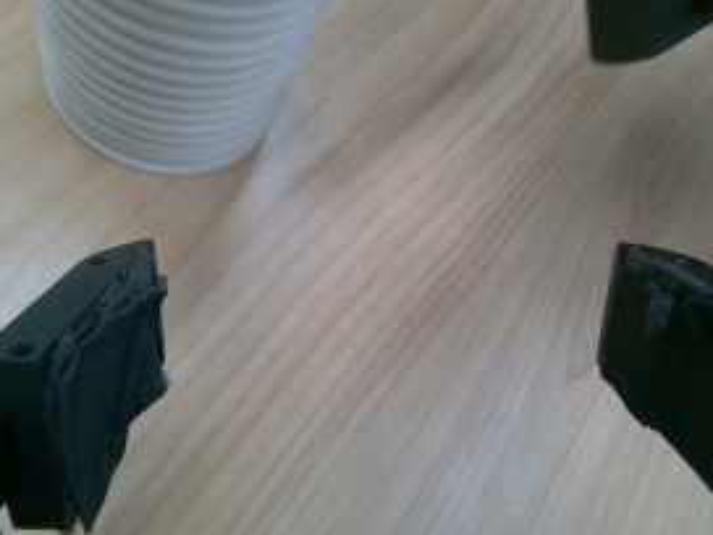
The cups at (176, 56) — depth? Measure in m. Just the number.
0.122
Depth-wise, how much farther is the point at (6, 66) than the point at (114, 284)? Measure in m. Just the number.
0.082
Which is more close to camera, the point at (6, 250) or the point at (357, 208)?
point at (6, 250)
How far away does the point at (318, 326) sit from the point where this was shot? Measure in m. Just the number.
0.167
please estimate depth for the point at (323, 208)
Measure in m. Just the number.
0.182
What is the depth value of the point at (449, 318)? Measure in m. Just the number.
0.186
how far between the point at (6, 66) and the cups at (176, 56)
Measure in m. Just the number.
0.073
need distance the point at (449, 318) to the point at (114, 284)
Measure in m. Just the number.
0.127
